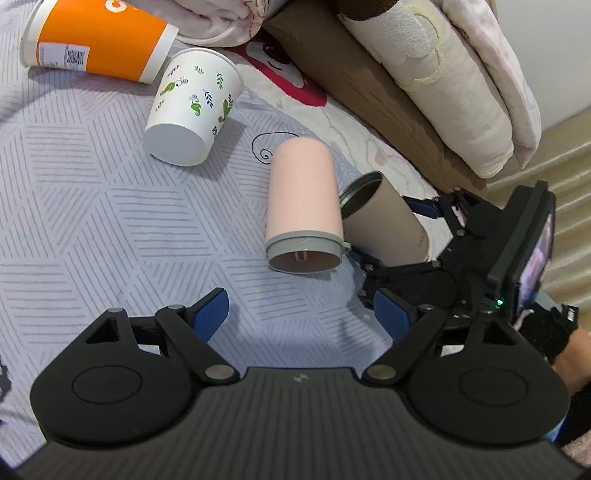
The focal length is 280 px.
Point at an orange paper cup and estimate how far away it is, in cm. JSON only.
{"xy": [109, 37], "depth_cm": 13.5}
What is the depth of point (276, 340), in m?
0.21
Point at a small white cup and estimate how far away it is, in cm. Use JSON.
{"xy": [200, 89], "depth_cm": 17.2}
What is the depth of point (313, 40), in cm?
34.5
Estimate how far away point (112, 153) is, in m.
0.17
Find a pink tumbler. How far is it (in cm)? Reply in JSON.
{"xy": [304, 224], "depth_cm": 19.3}
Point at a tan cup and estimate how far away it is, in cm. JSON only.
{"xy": [380, 225], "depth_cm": 24.4}
